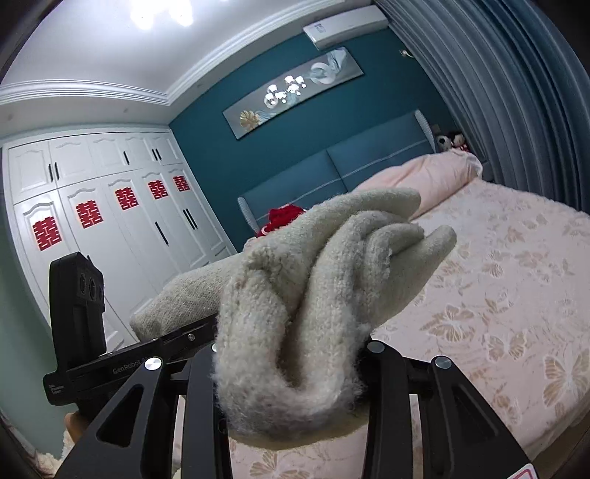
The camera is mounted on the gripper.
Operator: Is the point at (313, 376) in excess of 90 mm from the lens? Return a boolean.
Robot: False
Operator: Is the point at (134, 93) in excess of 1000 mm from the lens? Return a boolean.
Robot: True
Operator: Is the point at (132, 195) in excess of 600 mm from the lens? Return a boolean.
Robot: True
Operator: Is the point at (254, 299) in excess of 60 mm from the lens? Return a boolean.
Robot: True
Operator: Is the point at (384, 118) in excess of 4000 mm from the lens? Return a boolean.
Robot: False
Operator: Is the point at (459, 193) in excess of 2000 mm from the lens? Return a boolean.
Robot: False
